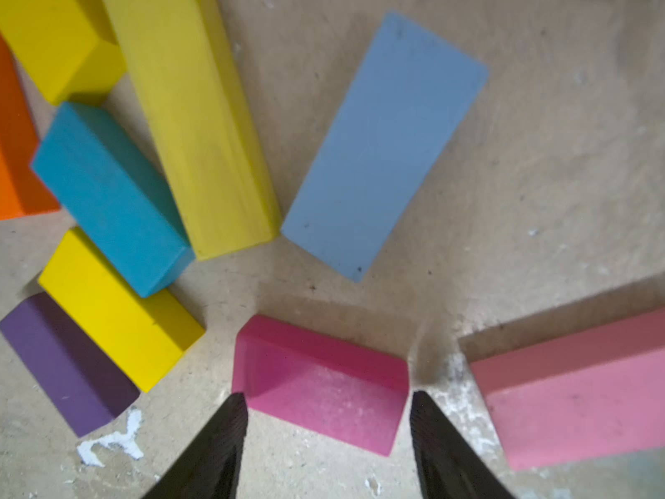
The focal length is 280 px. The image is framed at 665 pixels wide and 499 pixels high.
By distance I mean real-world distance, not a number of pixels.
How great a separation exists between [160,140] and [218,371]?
0.290 ft

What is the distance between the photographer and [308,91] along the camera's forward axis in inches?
3.48

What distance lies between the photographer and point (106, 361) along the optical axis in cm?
12.6

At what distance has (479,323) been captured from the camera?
95 millimetres

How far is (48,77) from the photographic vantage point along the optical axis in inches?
3.44

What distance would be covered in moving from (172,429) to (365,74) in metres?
0.16

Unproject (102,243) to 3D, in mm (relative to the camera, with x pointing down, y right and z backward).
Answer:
(-2, -83, -99)

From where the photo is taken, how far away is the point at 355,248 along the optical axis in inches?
3.24

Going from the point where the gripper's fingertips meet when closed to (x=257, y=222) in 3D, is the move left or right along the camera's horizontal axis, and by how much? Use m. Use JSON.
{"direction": "left", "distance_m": 0.021}

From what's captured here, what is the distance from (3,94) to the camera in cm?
9.9

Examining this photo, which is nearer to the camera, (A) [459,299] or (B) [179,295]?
(A) [459,299]

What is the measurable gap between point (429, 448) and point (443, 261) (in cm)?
5.1

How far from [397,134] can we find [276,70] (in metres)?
0.05

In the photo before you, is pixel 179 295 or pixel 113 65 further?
pixel 179 295

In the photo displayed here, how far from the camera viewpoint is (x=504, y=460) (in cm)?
10.7

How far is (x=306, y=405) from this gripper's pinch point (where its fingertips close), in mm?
8

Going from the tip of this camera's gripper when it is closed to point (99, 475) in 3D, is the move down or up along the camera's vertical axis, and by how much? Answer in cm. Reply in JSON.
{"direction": "down", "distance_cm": 6.9}

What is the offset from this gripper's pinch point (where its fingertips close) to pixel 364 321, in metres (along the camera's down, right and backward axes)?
(-0.026, 0.013, -0.008)

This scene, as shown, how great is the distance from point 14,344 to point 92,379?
39mm

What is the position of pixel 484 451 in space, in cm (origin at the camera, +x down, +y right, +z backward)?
(7.1, 5.7, -10.7)

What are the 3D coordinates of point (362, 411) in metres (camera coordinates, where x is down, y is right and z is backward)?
(0.051, 0.010, -0.096)

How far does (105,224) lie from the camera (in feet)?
0.32

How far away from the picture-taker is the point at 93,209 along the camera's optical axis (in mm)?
95

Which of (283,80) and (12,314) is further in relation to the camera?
(12,314)

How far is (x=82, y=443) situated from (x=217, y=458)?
0.14m
